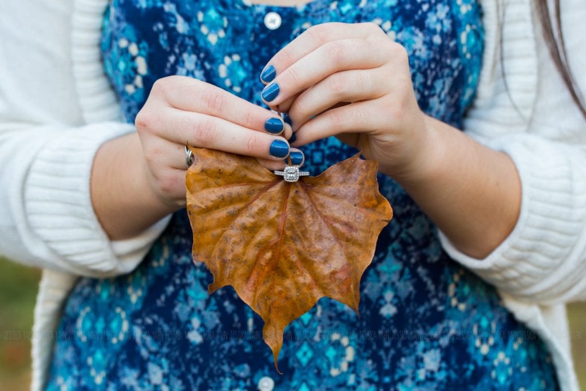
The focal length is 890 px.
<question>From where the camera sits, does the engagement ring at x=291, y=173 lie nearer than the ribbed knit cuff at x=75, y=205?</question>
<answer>Yes.</answer>
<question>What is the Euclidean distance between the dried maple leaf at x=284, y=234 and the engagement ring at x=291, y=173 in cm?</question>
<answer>approx 3.4 centimeters</answer>
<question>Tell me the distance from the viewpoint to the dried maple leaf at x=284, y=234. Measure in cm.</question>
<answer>About 49.0 centimeters.</answer>
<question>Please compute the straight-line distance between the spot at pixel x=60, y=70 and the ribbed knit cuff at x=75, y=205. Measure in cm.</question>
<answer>I get 11.4 centimeters.</answer>
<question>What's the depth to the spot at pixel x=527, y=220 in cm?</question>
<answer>Close to 59.5 centimeters.</answer>
